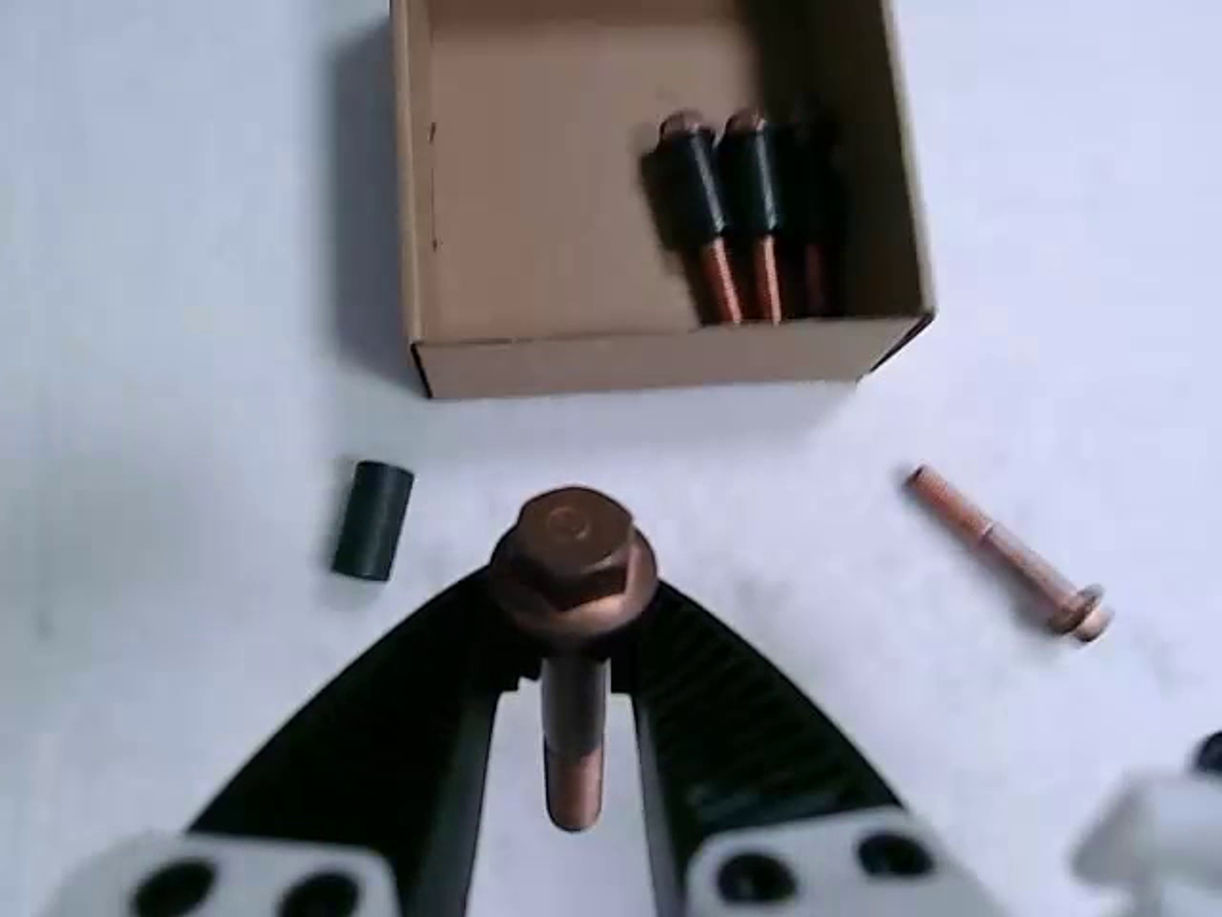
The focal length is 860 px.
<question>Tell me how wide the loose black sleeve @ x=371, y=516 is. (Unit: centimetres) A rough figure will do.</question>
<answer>2 centimetres</answer>
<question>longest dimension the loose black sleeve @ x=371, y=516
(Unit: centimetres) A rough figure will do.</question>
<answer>4 centimetres</answer>
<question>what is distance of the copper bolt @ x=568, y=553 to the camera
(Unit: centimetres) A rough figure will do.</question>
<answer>11 centimetres</answer>
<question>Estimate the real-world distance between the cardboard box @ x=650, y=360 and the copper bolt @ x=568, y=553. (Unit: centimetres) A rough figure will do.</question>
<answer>18 centimetres</answer>
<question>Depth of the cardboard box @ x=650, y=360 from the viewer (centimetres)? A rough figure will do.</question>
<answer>29 centimetres</answer>
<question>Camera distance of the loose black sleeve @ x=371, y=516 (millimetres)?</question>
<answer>285 millimetres</answer>
